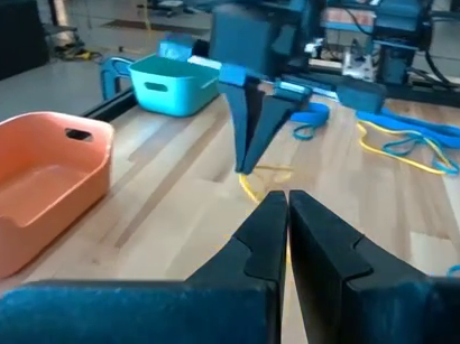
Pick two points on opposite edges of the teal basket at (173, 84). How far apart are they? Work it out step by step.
Physical size: about 11.7 cm
Edge pixels: (131, 79), (215, 96)
Size in the image = sqrt((215 - 131)^2 + (96 - 79)^2) = 86 px
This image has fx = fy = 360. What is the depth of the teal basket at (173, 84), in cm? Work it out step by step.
Distance from the camera = focal length * physical size / size in the image = 360 * 11.7 / 86 = 49.0 cm
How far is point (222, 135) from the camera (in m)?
0.455
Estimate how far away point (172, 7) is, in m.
5.530
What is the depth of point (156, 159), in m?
0.395
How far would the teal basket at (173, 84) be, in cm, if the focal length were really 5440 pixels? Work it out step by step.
Distance from the camera = focal length * physical size / size in the image = 5440 * 11.7 / 86 = 740.1 cm
